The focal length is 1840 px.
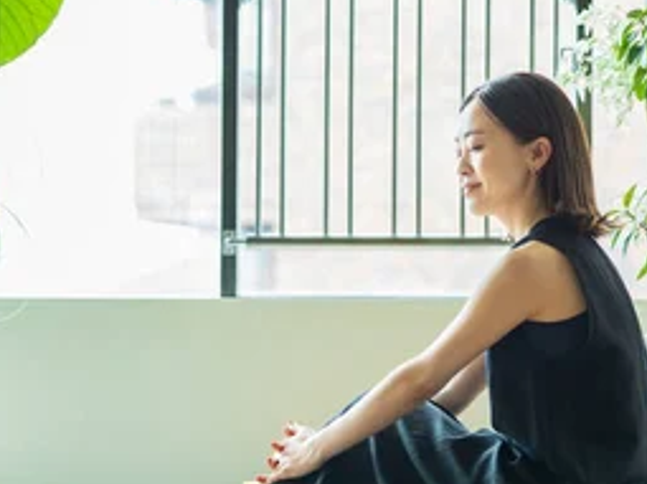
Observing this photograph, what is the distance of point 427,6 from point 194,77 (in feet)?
2.08

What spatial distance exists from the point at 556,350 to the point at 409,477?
1.13 ft

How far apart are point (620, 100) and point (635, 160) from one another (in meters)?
0.58

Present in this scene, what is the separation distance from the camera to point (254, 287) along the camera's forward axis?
4743 millimetres

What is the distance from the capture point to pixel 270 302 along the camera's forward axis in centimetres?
456

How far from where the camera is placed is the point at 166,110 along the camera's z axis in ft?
15.7

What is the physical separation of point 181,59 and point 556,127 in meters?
1.71

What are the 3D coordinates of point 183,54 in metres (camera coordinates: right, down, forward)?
(-0.36, -0.49, 4.80)

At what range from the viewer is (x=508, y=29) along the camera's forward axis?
480cm

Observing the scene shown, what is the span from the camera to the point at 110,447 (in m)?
4.57

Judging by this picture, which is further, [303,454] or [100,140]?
[100,140]

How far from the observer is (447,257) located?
4.75 metres

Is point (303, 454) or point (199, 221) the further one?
point (199, 221)

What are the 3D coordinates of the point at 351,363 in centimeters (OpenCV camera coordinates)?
(7, 30, 454)

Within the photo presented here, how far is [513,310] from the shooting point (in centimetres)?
319

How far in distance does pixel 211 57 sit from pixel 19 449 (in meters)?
1.11

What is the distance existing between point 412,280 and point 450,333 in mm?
1565

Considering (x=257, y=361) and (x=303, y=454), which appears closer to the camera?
(x=303, y=454)

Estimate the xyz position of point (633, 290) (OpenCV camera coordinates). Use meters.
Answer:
(0.80, 0.12, 4.71)

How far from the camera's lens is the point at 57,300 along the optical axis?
458cm

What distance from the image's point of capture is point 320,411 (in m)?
4.54
